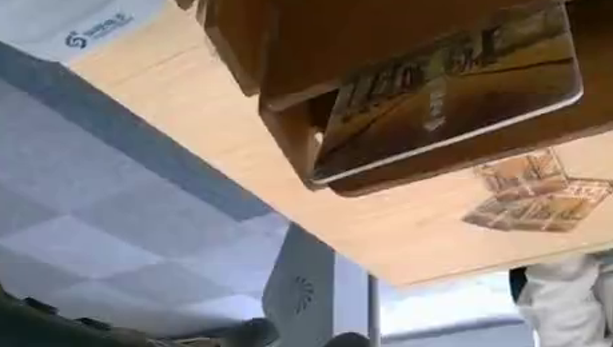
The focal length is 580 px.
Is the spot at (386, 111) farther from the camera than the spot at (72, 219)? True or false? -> false
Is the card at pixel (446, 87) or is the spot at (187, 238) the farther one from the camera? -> spot at (187, 238)
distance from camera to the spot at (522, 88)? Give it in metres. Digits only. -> 0.105
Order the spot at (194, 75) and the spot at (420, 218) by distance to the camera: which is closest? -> spot at (194, 75)
